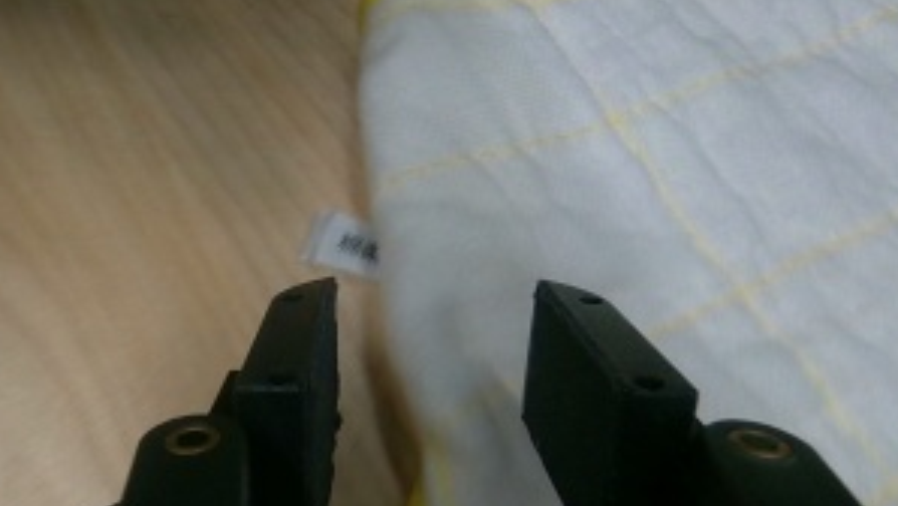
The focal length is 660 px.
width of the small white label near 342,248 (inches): 0.6
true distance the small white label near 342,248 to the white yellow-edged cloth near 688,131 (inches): 3.5
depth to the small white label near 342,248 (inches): 5.2
